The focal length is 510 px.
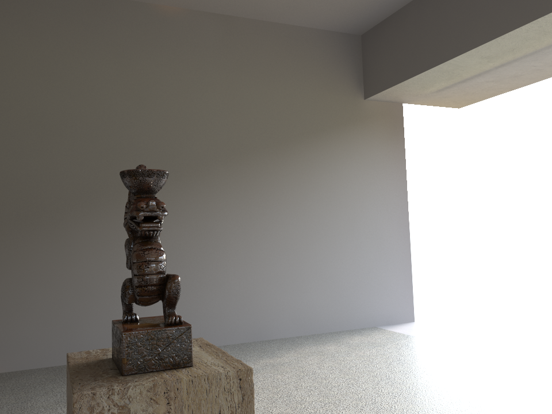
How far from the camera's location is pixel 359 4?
4.59 metres

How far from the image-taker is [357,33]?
207 inches

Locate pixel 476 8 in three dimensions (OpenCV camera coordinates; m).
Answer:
(1.53, -1.51, 3.86)

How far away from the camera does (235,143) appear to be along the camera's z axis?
15.3ft

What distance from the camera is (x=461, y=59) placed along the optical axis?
4.12m

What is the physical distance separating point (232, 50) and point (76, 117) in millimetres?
1520

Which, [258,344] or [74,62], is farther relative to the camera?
[258,344]

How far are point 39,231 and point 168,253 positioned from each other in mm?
1010

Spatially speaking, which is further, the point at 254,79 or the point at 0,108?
the point at 254,79

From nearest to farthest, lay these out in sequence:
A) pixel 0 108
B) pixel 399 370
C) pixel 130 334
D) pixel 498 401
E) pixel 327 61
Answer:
1. pixel 130 334
2. pixel 498 401
3. pixel 399 370
4. pixel 0 108
5. pixel 327 61

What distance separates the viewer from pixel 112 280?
4.14m

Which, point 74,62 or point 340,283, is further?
point 340,283

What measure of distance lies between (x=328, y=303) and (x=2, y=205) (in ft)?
9.65

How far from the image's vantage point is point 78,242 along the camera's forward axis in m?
4.06

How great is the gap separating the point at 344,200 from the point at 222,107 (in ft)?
4.95

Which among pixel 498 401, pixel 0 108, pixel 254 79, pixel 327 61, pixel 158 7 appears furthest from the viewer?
pixel 327 61

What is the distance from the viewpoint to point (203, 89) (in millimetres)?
4566

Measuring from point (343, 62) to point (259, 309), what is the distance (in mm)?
2606

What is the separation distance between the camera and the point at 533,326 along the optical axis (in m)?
4.85

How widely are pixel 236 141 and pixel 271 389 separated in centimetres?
233

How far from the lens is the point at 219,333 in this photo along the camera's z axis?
4.47 metres

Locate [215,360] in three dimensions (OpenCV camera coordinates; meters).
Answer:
(-0.11, 0.28, 0.95)

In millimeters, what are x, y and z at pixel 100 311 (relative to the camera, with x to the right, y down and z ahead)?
(-1400, 834, 4089)
